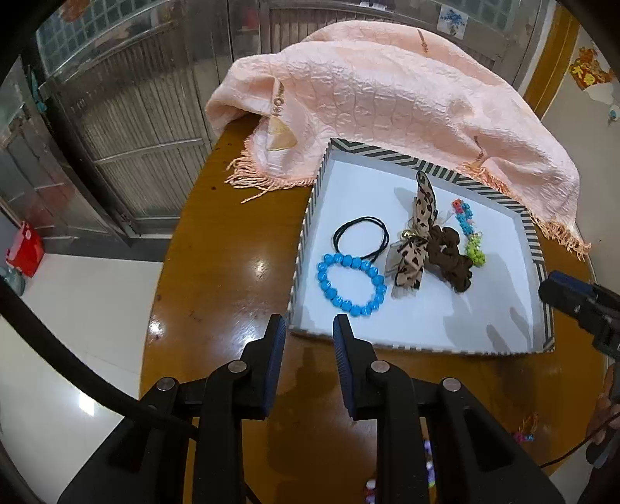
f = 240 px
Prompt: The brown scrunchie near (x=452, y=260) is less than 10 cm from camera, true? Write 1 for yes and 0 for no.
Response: 0

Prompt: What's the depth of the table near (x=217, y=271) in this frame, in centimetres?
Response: 22.7 cm

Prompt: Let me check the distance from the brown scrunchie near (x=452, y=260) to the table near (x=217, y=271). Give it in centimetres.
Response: 23.6 cm

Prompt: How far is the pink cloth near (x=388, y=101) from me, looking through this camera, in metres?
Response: 0.255 m

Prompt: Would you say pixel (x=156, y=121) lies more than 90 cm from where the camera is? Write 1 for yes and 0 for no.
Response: 0

